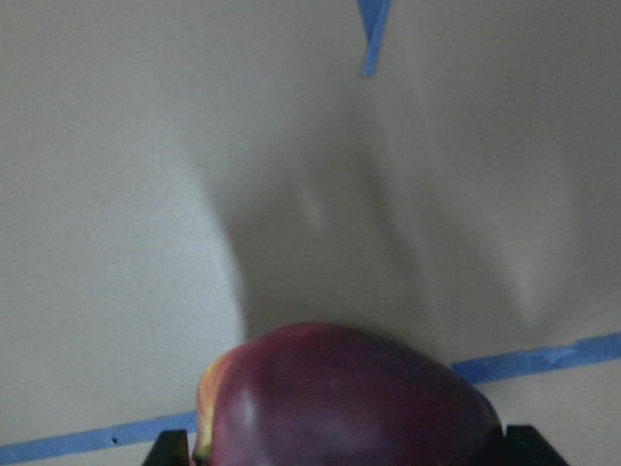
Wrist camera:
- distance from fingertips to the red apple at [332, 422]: 2.1 centimetres.
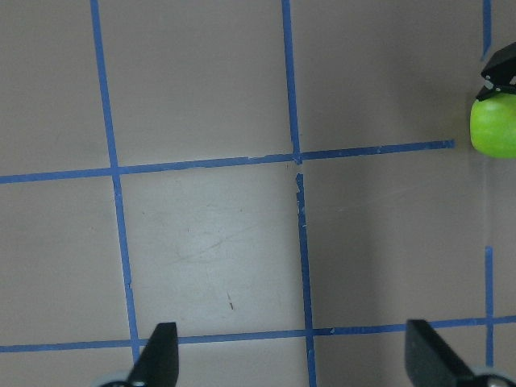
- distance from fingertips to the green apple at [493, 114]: 37.5 centimetres.
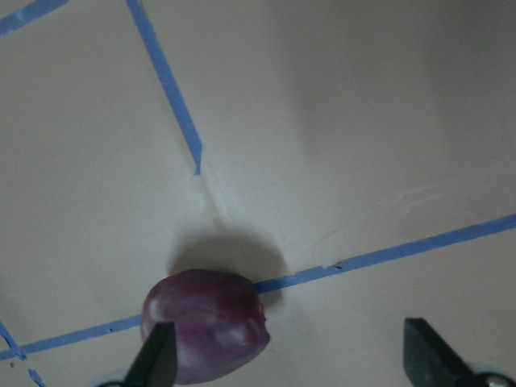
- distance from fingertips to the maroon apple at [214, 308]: 9.7 centimetres.
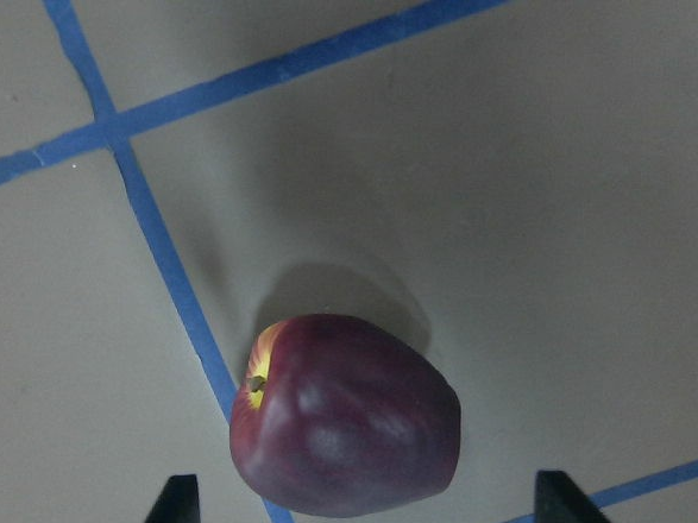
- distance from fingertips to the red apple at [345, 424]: 2.4 centimetres.
